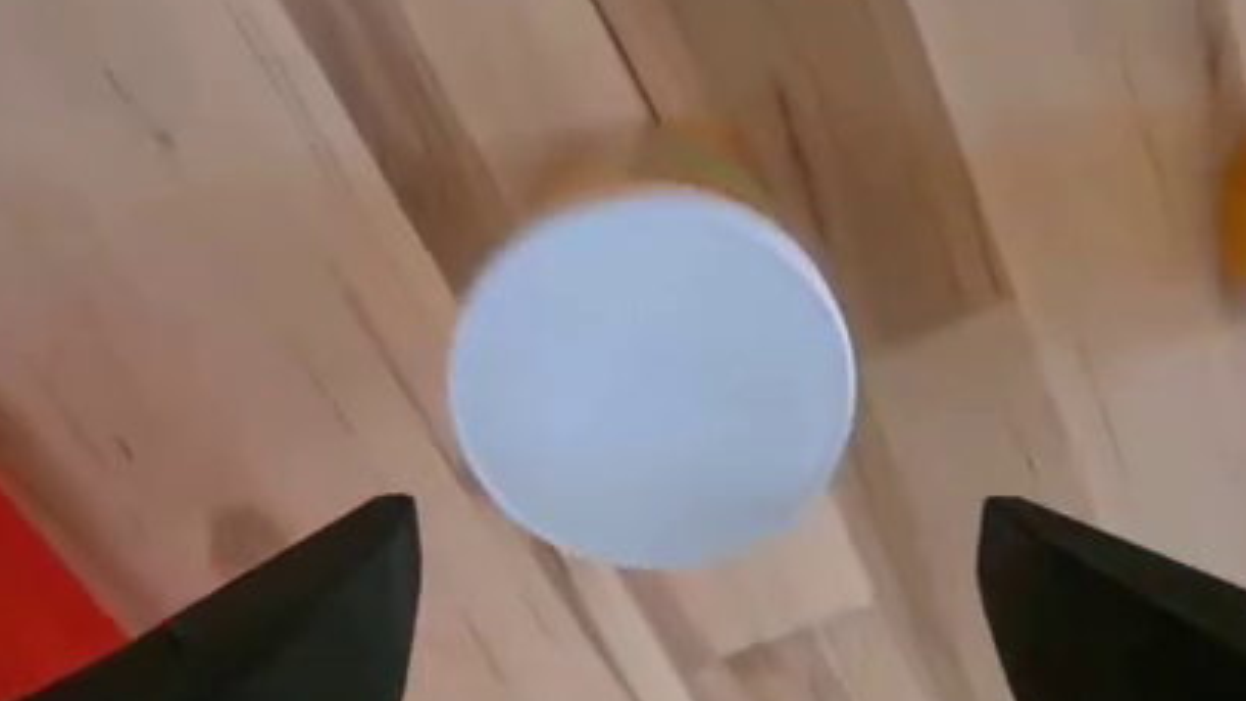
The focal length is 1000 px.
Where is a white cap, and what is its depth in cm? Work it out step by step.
Location: (653, 356)
Opposite edges: (451, 376), (852, 376)
Span in pixels = 852 − 451 = 401 px
Real span ≈ 4.4 cm
Distance = focal length × real span ÷ span in pixels = 1000 × 4.4 ÷ 401 = 11.0 cm
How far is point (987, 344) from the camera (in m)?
0.17
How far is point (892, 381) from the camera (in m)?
0.18
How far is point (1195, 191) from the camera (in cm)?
16.3
